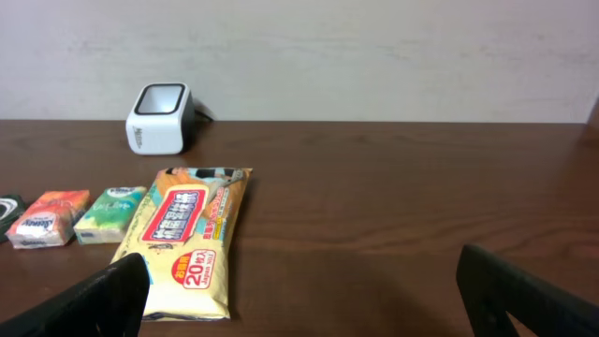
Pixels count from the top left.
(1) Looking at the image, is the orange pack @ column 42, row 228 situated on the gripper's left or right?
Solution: left
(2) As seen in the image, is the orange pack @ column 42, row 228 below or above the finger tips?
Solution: above
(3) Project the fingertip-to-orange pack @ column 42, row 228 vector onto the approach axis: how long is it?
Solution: 0.182 m
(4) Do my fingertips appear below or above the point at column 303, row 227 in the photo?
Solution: below
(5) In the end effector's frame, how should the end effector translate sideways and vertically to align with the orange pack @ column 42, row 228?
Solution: 0.263 m left / 0.115 m down
